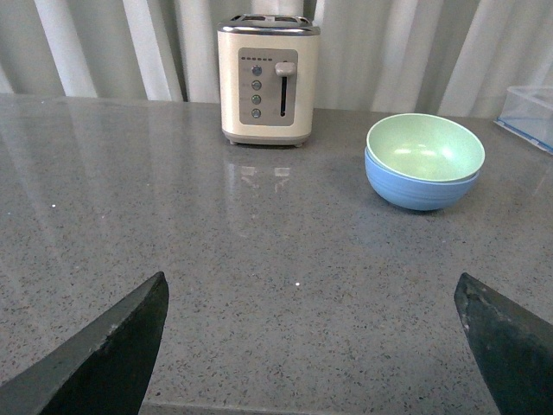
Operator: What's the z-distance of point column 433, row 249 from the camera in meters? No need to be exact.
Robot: 0.36
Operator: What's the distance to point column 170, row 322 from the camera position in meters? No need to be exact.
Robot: 0.27
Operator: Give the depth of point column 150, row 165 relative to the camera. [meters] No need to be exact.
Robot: 0.51
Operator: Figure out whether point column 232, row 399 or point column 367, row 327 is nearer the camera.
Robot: point column 232, row 399
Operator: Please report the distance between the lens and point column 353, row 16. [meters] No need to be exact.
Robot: 0.69
